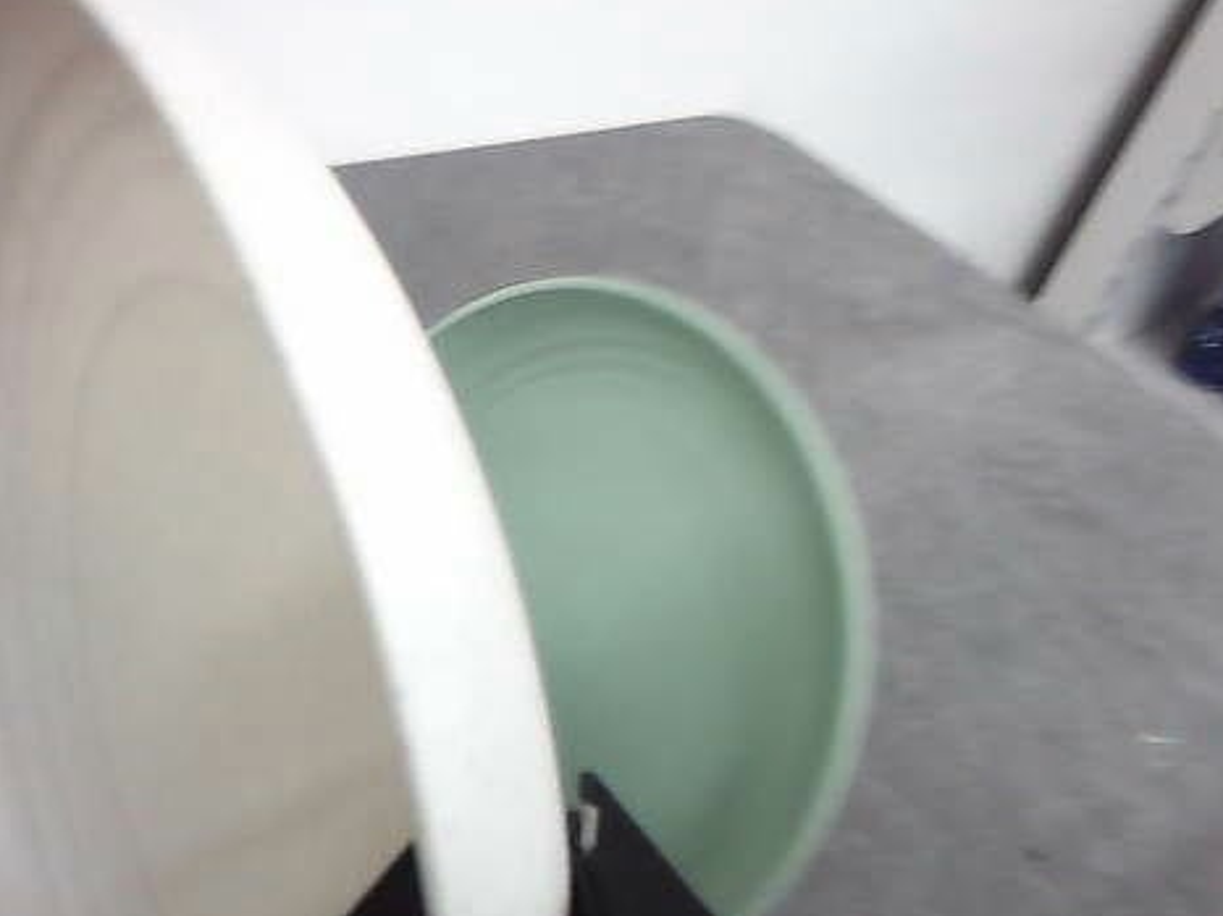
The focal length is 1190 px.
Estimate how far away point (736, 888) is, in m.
0.307
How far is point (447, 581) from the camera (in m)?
0.077
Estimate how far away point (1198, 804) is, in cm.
49.8
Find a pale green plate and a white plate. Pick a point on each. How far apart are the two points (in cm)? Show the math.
Pale green plate: at (670, 489), depth: about 34.7 cm
White plate: at (211, 646), depth: about 17.1 cm
Offset across the image: about 9.2 cm
Depth offset = 34.7 - 17.1 = 17.6 cm
Distance = sqrt(offset across the image^2 + depth offset^2) = sqrt(9.2^2 + 17.6^2) = 19.9 cm
